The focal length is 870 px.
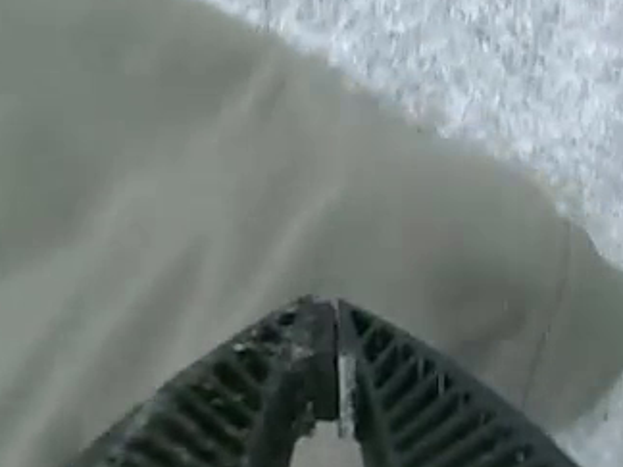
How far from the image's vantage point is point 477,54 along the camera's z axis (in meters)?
0.204

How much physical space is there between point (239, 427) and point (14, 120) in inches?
4.04

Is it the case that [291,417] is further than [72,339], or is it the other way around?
[72,339]

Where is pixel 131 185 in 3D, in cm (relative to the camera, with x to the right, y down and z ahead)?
(-3.7, -1.0, 18.4)

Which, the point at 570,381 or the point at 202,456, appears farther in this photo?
the point at 570,381

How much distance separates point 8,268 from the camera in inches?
7.17

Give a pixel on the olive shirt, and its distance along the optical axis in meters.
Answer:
[18, 141], 0.181 meters

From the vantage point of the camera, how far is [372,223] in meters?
0.183

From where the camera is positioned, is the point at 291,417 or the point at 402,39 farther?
the point at 402,39

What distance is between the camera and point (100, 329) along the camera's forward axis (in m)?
0.183

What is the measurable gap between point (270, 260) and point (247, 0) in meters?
0.062

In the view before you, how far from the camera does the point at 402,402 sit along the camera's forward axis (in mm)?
107

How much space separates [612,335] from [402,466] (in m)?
0.119

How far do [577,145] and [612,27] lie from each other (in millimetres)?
30

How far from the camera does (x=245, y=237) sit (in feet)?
0.603

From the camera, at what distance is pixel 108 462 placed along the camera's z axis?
97 millimetres

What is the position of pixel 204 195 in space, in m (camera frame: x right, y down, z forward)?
(-0.022, -0.008, 0.185)

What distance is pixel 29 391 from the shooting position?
0.182 meters
